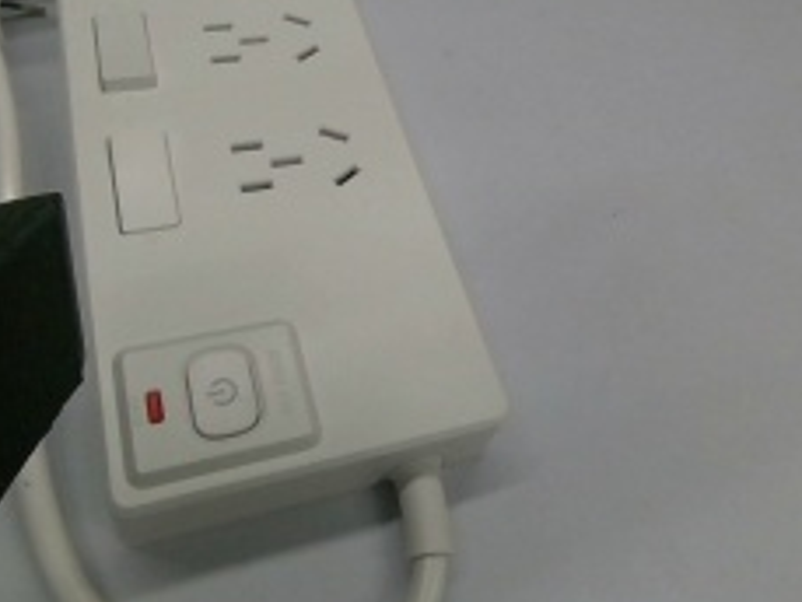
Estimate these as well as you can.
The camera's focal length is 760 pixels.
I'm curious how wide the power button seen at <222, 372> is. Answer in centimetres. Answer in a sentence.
Side to side, the width of the power button seen at <222, 372> is about 1.3cm.

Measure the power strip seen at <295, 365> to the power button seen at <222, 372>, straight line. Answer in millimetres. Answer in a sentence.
The actual distance between the power strip seen at <295, 365> and the power button seen at <222, 372> is close to 15mm.

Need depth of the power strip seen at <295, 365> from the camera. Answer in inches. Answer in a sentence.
The z-distance from the camera to the power strip seen at <295, 365> is 6.4in.

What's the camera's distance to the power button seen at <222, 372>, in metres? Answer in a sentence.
The power button seen at <222, 372> lies at roughly 0.157m from the camera.

